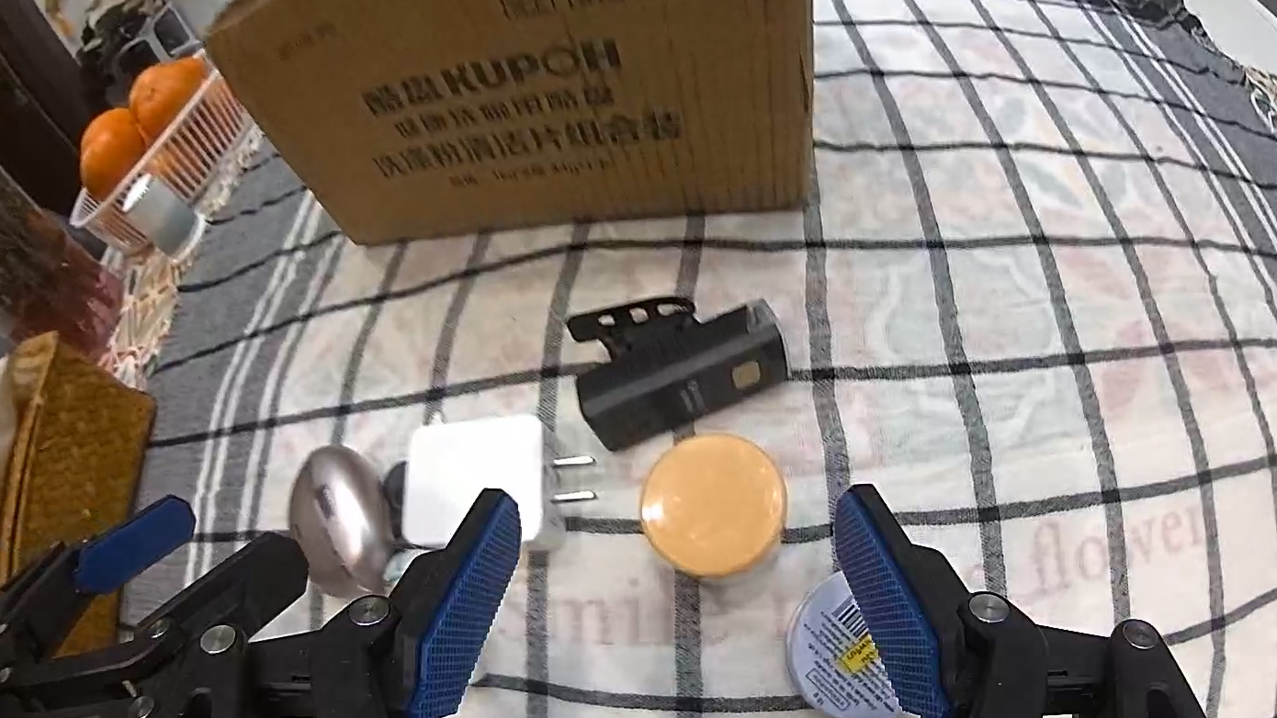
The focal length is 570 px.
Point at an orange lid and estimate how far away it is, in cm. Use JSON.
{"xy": [714, 501], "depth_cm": 14.7}
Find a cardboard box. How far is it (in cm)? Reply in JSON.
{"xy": [571, 25], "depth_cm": 15.2}
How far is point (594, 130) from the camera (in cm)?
19.4
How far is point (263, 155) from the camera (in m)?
0.356
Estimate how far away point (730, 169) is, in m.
0.210
